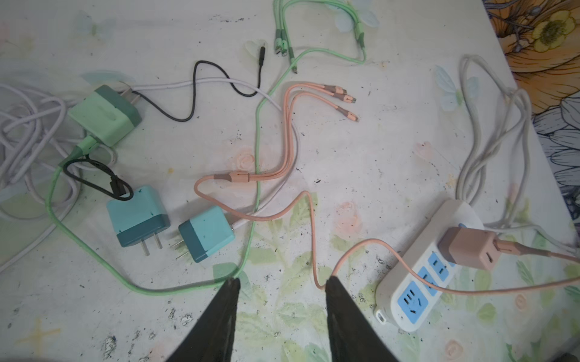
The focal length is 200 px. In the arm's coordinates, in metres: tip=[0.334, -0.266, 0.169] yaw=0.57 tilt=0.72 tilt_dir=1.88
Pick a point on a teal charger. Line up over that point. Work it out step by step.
Teal charger: pixel (206, 231)
Where the gripper would land: (251, 251)
Gap right in the picture ~ -0.049 m
Gap up in the picture ~ 0.022 m
Picture right, in the arm's axes = (cos(yaw), sin(yaw)) = (cos(0.57), sin(0.57)) = (0.842, 0.540)
Picture up, in the arm's axes = (-sin(yaw), cos(yaw)) = (-0.540, 0.842)
Move = gap right * picture right + gap up * picture up = -0.049 * (0.842, 0.540) + 0.022 * (-0.540, 0.842) = (-0.053, -0.008) m
New position = tip + move = (0.334, -0.266) + (-0.053, -0.008) = (0.281, -0.274) m
Distance to move = sqrt((-0.053)**2 + (-0.008)**2) = 0.054 m
Lined up already (within 0.02 m)? 0.054 >= 0.02, so no
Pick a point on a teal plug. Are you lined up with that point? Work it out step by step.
Teal plug: pixel (140, 219)
Where the gripper would land: (251, 251)
Gap right in the picture ~ -0.111 m
Gap up in the picture ~ 0.033 m
Picture right, in the arm's axes = (cos(yaw), sin(yaw)) = (cos(0.57), sin(0.57)) = (0.842, 0.540)
Picture up, in the arm's axes = (-sin(yaw), cos(yaw)) = (-0.540, 0.842)
Move = gap right * picture right + gap up * picture up = -0.111 * (0.842, 0.540) + 0.033 * (-0.540, 0.842) = (-0.111, -0.032) m
New position = tip + move = (0.334, -0.266) + (-0.111, -0.032) = (0.223, -0.298) m
Distance to move = sqrt((-0.111)**2 + (-0.032)**2) = 0.116 m
Lined up (within 0.02 m)? 0.116 >= 0.02, so no
